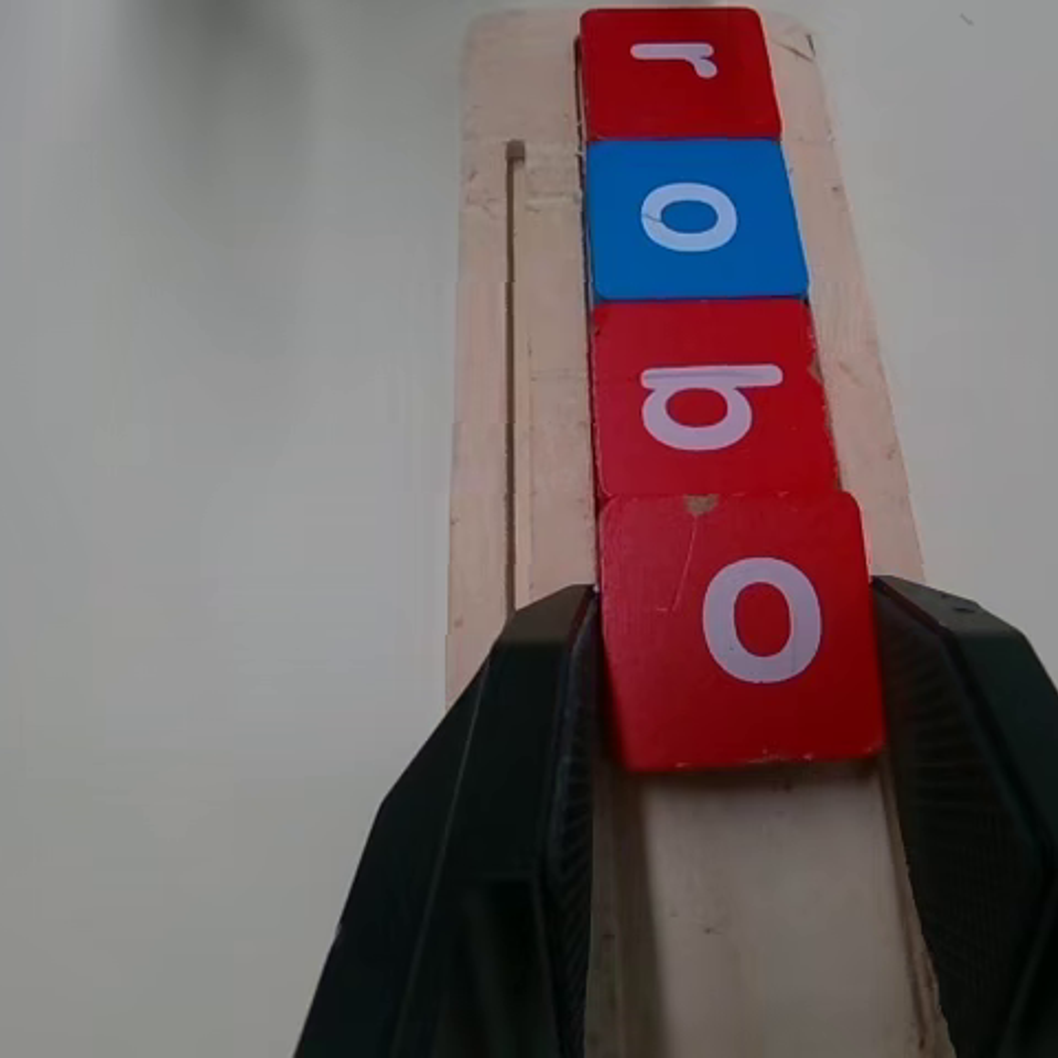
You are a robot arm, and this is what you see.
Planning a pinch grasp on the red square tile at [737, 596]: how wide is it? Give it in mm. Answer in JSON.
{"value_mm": 28}
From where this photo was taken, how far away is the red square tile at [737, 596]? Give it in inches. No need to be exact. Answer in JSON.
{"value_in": 4}
